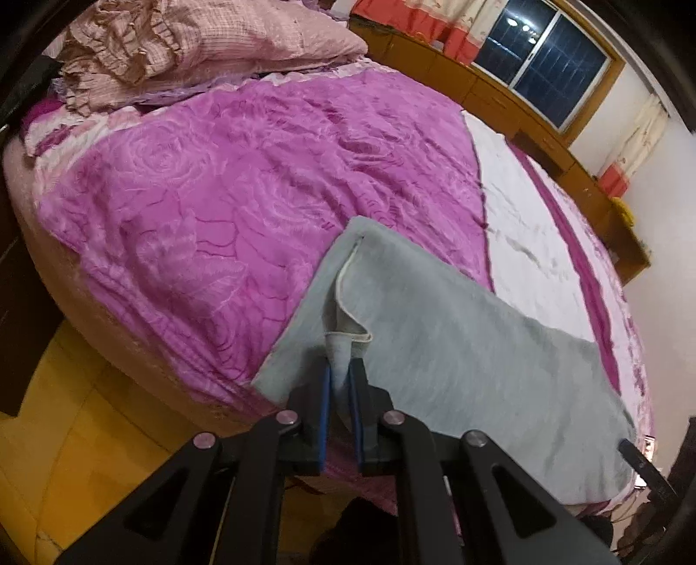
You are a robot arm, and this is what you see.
- Compute the depth of the spot at (x=222, y=367) in camera coordinates.
- 12.0 cm
- Tell me if the white panel @ (x=522, y=226) is nearer to the camera than 20 cm. Yes or no?
- No
- What's the distance to the bed @ (x=196, y=209) from the camera position?
- 14.0 cm
- Find the depth of the spot at (x=419, y=308).
- 15.5 cm
- Give the range difference of the spot at (x=183, y=184) relative to the spot at (x=416, y=416).
- 2.2 cm
